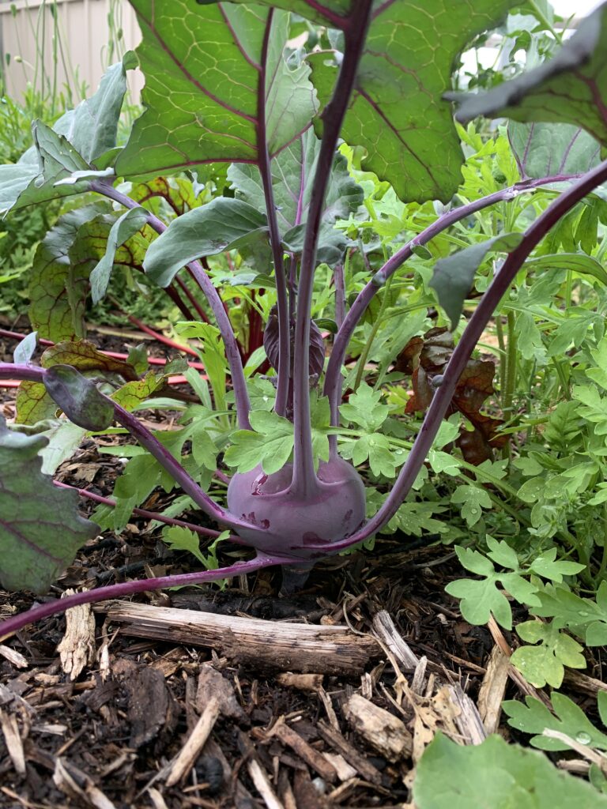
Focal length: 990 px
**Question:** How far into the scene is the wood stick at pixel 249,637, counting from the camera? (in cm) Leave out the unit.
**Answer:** 42.8

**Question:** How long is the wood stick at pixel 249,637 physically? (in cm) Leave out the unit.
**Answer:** 12.5

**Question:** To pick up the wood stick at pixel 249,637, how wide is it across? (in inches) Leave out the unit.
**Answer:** 0.8

